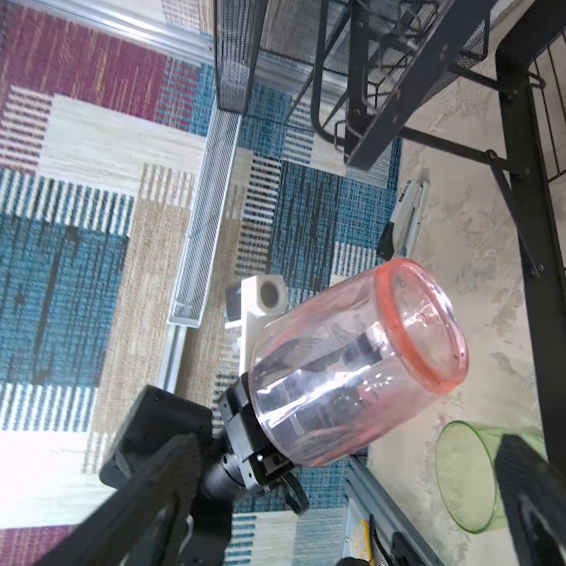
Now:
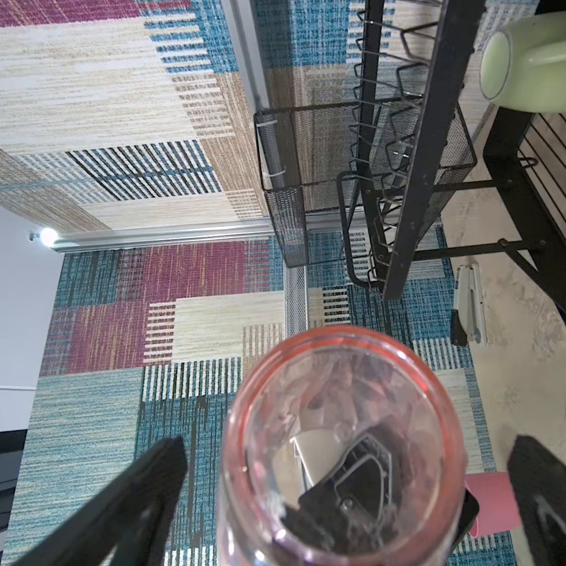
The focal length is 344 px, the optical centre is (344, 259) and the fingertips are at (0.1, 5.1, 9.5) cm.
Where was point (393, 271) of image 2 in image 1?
[373, 130]
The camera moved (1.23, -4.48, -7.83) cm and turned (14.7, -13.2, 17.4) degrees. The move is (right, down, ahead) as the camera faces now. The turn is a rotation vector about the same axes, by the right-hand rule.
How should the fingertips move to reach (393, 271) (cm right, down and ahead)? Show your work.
Match in image 1: (373, 130)
Lens distortion: small, but non-square pixels can throw off triangulation
Depth ~ 30.3 cm
Right of the camera = (x - centre x) * depth / focal length = (393 - 344) * 30.3 / 344 = 4.3 cm
Down from the camera = (y - centre y) * depth / focal length = (271 - 259) * 30.3 / 344 = 1.1 cm
From the fingertips = (right, down, depth) - fingertips = (4.3, 1.1, 30.3) - (0.1, 5.1, 9.5) = (4.2, -4.0, 20.8) cm
If I closed now, would that point be between the fingertips? no
